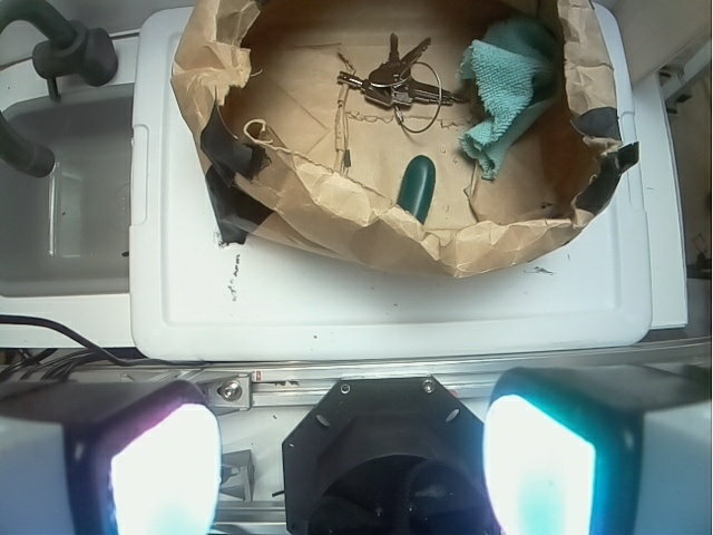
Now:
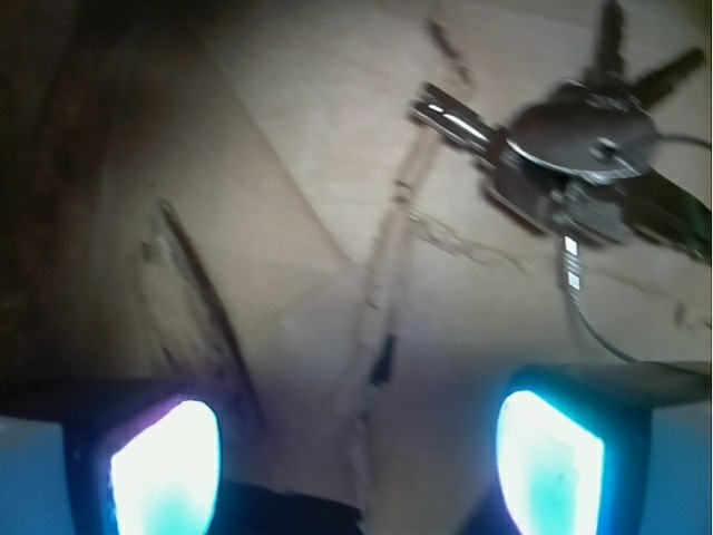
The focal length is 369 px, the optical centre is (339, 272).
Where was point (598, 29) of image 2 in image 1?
[390, 44]
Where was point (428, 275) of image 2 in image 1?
[355, 128]
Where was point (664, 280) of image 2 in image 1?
[429, 111]
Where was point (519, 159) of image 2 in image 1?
[374, 87]
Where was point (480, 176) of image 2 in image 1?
[364, 95]
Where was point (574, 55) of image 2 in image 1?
[384, 54]
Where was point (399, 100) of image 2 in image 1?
[333, 78]
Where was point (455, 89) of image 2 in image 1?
[349, 71]
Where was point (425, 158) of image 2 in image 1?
[345, 93]
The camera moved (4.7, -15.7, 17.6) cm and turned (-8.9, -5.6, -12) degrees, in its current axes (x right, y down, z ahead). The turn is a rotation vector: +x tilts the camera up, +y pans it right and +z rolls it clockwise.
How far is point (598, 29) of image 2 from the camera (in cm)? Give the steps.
In image 1: (390, 44)
Lens distortion: too large to triangulate
Depth ≈ 8.9 cm
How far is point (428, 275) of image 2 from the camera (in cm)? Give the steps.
In image 1: (355, 128)
Lens distortion: small
Corrected for the turn = (355, 128) rotated by (8.9, 5.6, 12) degrees = (433, 66)
Disparity in y = 66 - 275 = -209 px
Pixels from centre = 66 - 272 = -206 px
Depth = (focal length × move down - pixels from centre × move ahead) / disparity = (369 × (-15.7) - (-206) × 17.6) / (-209) = (-5793.3 - (-3625.6)) / (-209) = -2167.7 / (-209) = 10.4 cm
